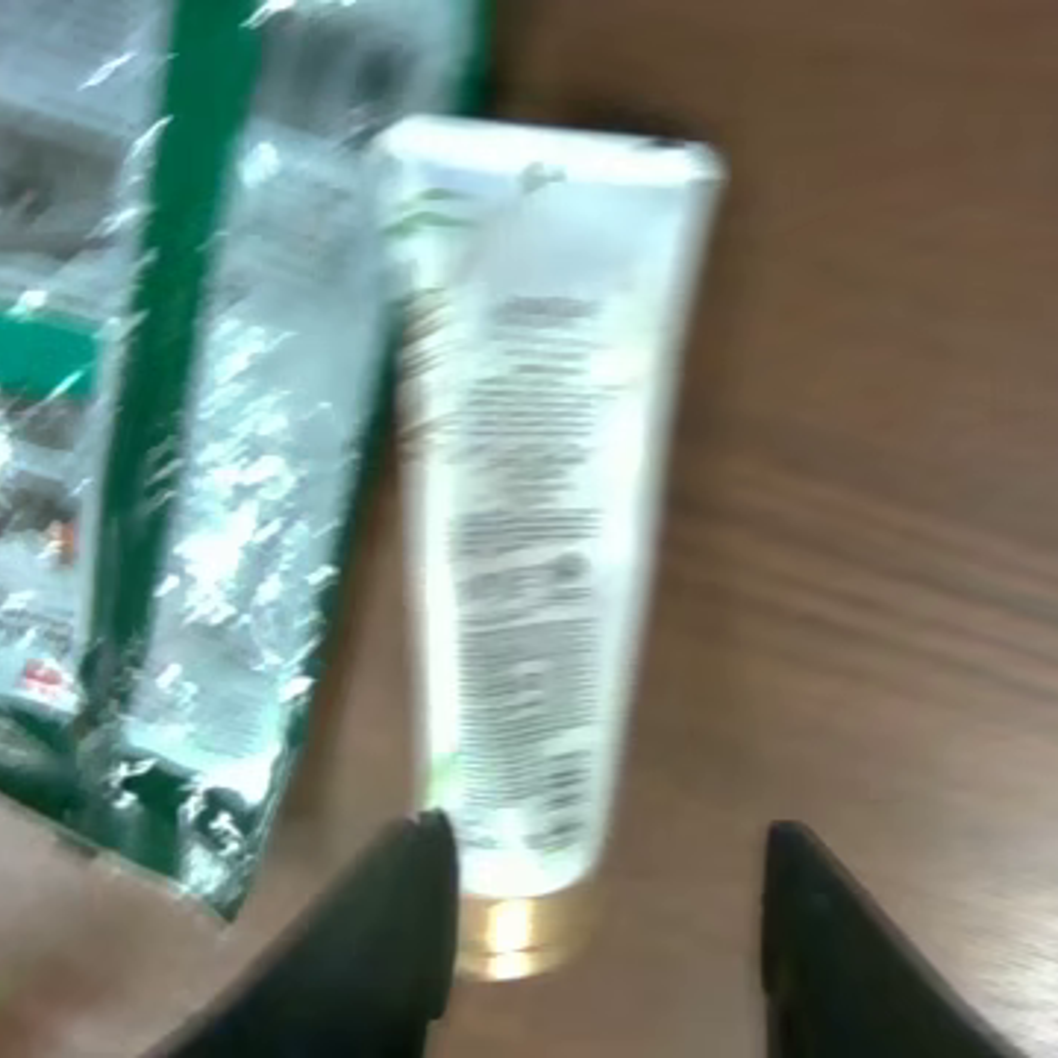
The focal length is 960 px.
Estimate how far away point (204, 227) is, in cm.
24.8
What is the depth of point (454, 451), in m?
0.22
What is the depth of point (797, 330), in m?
0.24
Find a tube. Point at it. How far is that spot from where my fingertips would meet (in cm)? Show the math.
Where the fingertips would meet: at (580, 875), depth: about 9.5 cm
Tube: at (542, 218), depth: about 21.6 cm
Ahead = object depth - fingertip depth = 21.6 - 9.5 = 12.1 cm
Right of the fingertips: about -0.9 cm
Down from the fingertips: about -10.4 cm
Distance = sqrt(ahead^2 + right^2 + down^2) = sqrt(12.1^2 + (-0.9)^2 + (-10.4)^2) = 16.0 cm
